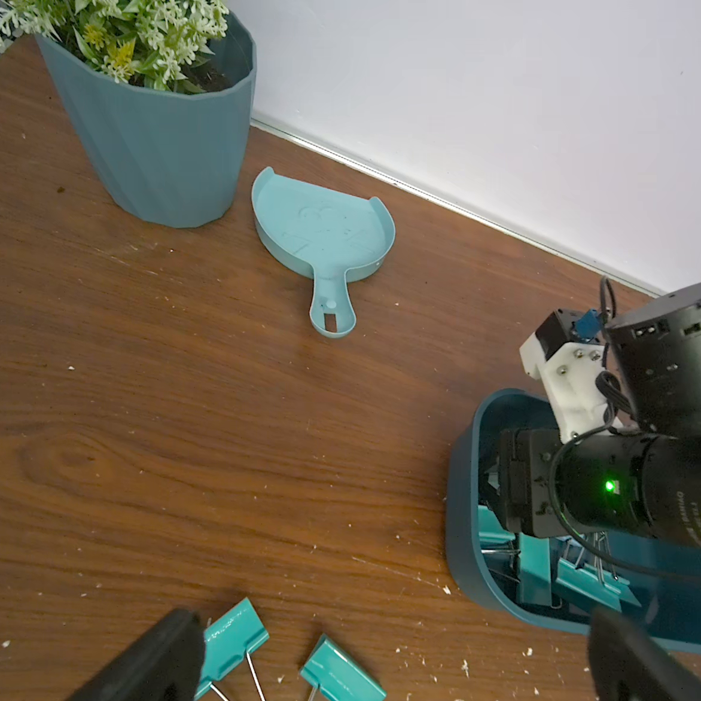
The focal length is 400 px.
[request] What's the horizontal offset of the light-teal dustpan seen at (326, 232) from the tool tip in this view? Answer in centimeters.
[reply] left by 6
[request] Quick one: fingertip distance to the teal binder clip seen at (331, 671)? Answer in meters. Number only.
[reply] 0.20
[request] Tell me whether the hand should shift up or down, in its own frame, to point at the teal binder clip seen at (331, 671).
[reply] down
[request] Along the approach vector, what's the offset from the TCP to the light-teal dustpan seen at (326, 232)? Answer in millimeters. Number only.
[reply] 374
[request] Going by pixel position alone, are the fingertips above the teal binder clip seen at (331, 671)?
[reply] yes
